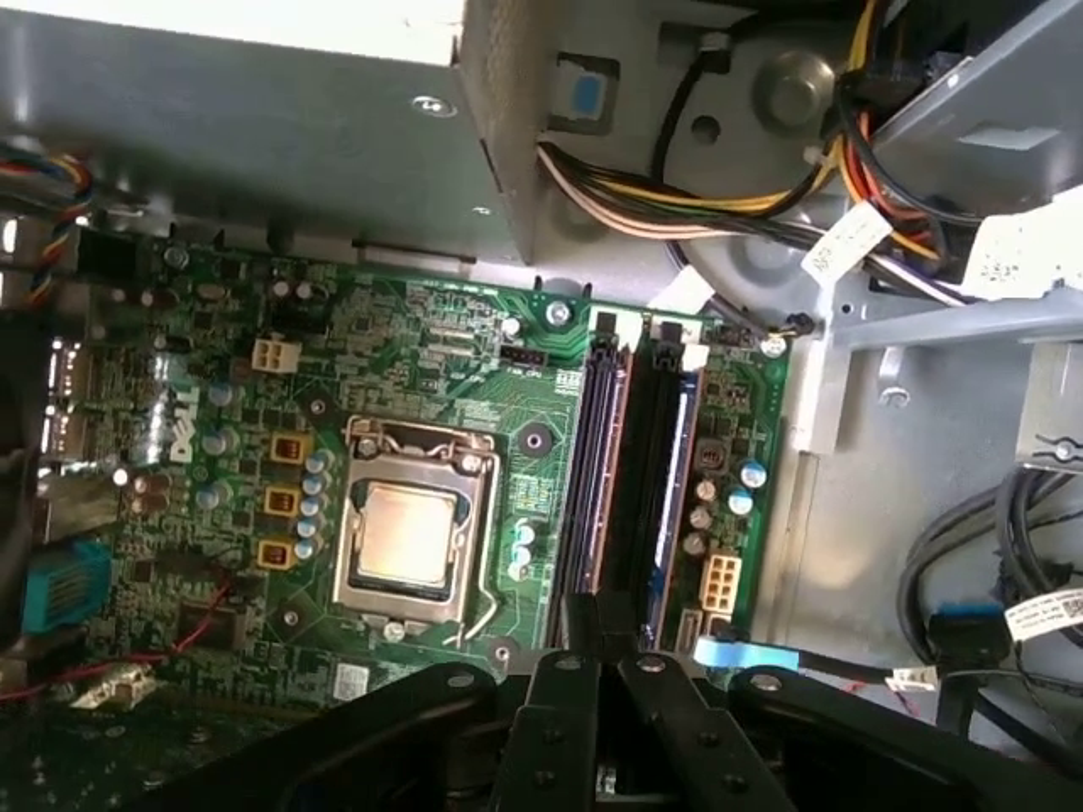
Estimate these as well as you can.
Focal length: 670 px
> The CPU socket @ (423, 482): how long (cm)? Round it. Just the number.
7
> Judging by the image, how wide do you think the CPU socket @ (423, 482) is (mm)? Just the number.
49
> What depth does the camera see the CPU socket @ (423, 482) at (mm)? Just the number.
224
